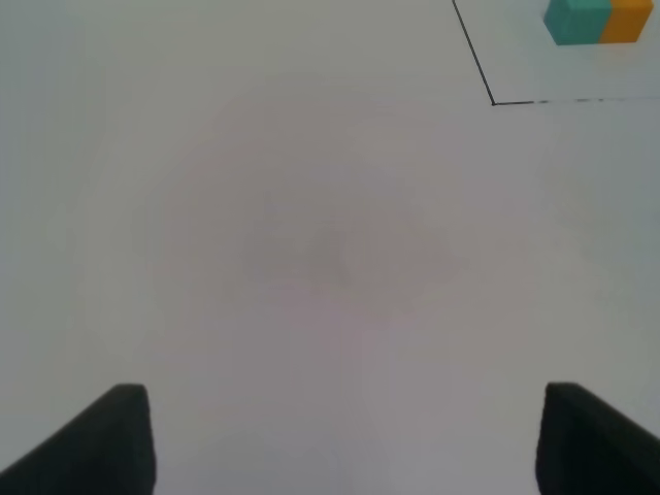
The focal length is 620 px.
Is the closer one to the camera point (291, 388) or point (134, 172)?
point (291, 388)

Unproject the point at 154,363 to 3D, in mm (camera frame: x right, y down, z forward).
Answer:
(-104, 64, 361)

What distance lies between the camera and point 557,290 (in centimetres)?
40.3

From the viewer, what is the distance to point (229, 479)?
0.323 metres

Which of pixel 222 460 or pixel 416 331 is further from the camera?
pixel 416 331

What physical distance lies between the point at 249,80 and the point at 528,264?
10.43 inches

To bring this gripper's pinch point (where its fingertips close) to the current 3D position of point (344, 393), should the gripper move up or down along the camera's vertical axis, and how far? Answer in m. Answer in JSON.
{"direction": "down", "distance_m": 0.050}

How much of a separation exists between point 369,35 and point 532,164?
7.51 inches

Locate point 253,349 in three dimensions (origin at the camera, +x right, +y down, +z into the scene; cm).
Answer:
(-4.9, 5.8, 36.9)

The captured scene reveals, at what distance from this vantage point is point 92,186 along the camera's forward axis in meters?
0.438

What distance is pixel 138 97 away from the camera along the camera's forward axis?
49.4 cm

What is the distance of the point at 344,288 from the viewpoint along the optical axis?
15.62 inches

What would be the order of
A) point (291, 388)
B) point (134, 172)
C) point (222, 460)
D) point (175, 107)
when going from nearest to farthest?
point (222, 460) → point (291, 388) → point (134, 172) → point (175, 107)

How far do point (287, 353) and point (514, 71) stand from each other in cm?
32.2

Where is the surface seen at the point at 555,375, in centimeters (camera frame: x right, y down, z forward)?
(12.8, 7.2, 36.6)

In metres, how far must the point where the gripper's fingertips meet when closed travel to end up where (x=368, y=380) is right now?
0.240

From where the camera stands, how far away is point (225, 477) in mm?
323

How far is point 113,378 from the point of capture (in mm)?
354

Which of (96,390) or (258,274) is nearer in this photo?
(96,390)

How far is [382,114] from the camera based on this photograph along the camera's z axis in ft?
1.622

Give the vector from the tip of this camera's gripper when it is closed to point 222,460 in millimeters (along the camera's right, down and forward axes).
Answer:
(-63, 79, 205)

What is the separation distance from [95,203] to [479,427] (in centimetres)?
28.8

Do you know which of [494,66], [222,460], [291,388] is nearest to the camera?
[222,460]

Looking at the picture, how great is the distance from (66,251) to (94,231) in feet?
0.070

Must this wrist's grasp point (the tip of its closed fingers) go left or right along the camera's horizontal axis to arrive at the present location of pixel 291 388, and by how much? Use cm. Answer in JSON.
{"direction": "left", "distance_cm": 2.9}

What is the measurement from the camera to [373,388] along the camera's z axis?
1.170ft

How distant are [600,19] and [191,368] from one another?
1.460 feet
